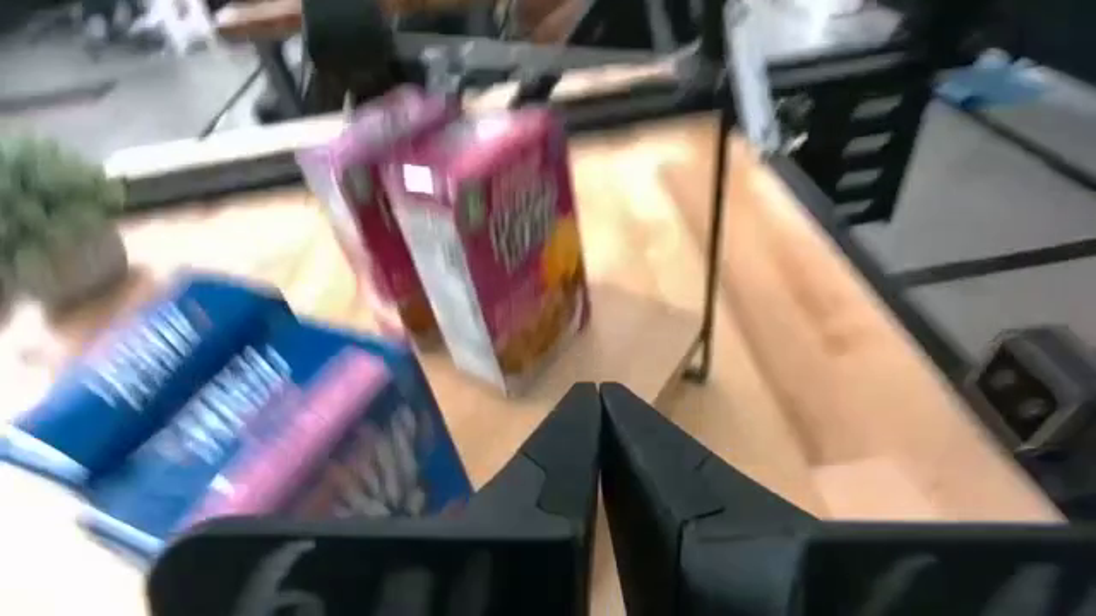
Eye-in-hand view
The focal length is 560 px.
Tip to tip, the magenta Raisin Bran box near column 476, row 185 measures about 12.6 cm.
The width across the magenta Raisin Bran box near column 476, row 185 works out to 8.0 cm.
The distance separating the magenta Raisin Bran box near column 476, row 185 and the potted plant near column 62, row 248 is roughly 43.2 cm.
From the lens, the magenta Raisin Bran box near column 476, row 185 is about 22.0 cm away.
